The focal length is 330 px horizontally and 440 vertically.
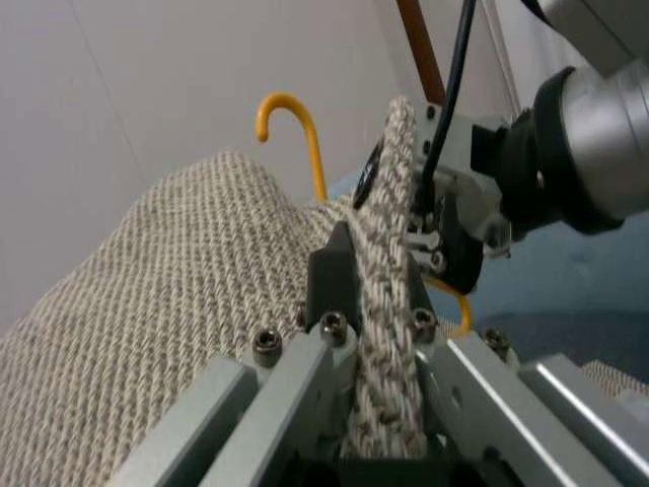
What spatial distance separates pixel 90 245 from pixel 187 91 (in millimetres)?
325

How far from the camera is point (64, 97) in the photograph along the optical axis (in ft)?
2.153

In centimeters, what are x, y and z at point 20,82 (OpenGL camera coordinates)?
(-58.1, 23.6, -63.0)

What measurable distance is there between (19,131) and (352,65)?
2.493 ft

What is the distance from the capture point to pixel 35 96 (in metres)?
0.639

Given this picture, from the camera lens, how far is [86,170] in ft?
2.214

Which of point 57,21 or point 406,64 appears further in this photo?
point 406,64

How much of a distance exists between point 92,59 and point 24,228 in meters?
0.288

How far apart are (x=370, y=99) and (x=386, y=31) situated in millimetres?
146

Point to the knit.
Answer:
(391, 335)

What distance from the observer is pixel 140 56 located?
2.332 feet

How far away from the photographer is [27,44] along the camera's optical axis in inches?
24.99

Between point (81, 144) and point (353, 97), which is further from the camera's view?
point (353, 97)

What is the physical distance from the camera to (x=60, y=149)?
65.6 cm

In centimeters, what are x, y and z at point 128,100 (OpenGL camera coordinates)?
(-41.8, 23.5, -70.6)

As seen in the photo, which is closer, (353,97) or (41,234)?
(41,234)

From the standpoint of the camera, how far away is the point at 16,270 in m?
0.625

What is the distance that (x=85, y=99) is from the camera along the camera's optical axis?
26.49 inches
